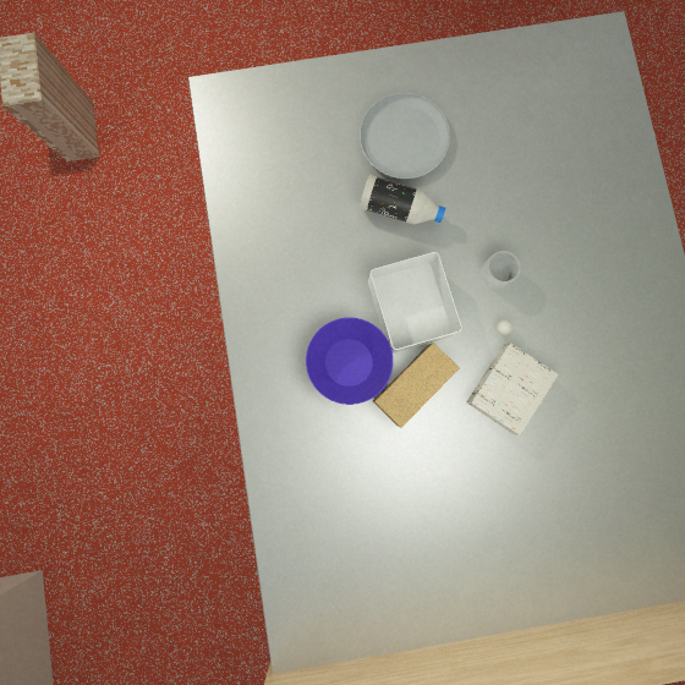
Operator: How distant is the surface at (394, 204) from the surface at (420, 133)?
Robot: approx. 19 centimeters
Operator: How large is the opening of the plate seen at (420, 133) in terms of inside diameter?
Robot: approx. 18 centimeters
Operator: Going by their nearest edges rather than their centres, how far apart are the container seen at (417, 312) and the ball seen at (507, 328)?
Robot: approx. 8 centimeters
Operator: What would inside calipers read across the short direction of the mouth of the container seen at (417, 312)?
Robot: approx. 13 centimeters
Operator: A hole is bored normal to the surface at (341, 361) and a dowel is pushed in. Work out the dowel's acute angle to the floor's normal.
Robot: approx. 0°
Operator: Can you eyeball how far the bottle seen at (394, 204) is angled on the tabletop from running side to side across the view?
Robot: approx. 17°
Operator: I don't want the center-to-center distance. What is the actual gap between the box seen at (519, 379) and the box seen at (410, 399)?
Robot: approx. 6 centimeters
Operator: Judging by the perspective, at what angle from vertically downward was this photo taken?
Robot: approx. 6°
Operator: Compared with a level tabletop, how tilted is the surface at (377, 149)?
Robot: approx. 1°
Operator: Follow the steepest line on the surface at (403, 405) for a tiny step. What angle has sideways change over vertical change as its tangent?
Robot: approx. 90°
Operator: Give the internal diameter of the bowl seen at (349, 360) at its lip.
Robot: approx. 16 centimeters
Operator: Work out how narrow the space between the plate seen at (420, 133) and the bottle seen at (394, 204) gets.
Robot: approx. 2 centimeters
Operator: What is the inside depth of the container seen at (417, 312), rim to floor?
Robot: approx. 7 centimeters
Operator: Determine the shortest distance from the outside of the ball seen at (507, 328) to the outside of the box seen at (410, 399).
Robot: approx. 11 centimeters
